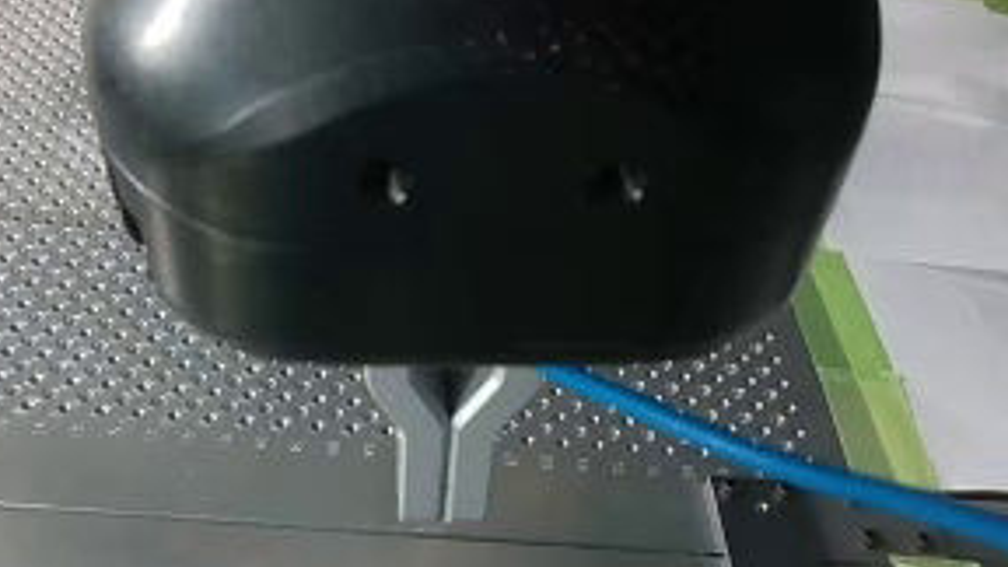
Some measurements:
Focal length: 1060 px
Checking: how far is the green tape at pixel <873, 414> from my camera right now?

Roughly 63.7 cm

